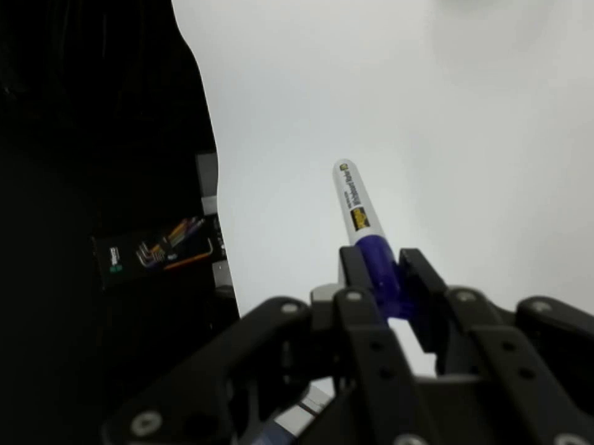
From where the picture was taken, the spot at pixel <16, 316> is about seventy-three centimetres away.
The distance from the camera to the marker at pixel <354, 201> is twenty-one centimetres.
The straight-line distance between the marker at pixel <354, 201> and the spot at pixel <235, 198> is thirty-nine centimetres.
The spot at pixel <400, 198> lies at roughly forty centimetres from the camera.
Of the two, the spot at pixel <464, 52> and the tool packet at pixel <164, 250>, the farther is the tool packet at pixel <164, 250>.
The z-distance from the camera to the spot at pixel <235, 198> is fifty-eight centimetres.
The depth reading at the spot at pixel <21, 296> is seventy-four centimetres.
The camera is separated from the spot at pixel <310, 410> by fifty centimetres.
